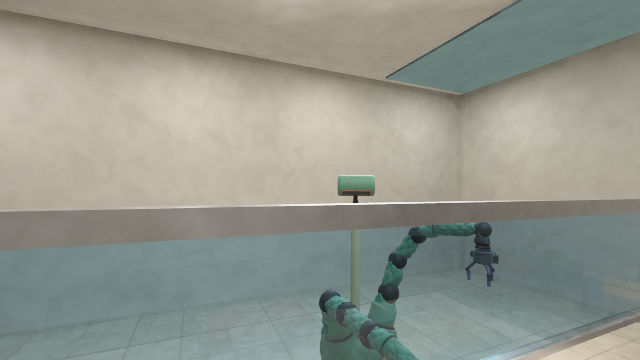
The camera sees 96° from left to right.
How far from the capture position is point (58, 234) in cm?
39.7

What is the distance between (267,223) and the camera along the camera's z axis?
1.682 ft

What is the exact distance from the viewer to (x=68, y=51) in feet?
13.595

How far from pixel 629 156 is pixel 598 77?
1.384 m

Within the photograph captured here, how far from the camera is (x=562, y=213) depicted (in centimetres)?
87.2

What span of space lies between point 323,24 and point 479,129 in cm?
460.0

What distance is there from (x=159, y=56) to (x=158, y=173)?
6.121 feet

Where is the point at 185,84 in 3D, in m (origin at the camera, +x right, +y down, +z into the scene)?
(-2.208, -1.568, 4.746)

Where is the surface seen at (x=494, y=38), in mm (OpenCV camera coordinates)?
(2696, -2186, 4467)

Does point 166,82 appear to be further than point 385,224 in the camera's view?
Yes

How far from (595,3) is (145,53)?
20.515 feet

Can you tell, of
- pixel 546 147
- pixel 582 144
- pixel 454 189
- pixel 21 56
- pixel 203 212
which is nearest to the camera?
pixel 203 212

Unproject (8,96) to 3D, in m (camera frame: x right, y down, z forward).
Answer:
(-4.174, -1.119, 3.874)

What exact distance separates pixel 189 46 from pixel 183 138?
1.537 metres

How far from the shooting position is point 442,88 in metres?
6.685

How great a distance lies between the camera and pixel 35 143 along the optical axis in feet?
13.031

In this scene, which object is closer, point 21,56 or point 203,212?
point 203,212

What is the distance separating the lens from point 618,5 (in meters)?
3.656

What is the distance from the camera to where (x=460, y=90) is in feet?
22.357

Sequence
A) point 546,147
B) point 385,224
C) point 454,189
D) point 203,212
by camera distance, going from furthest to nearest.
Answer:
point 454,189 → point 546,147 → point 385,224 → point 203,212

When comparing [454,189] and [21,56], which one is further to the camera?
[454,189]

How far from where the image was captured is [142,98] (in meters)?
4.496

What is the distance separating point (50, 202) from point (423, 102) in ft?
23.258
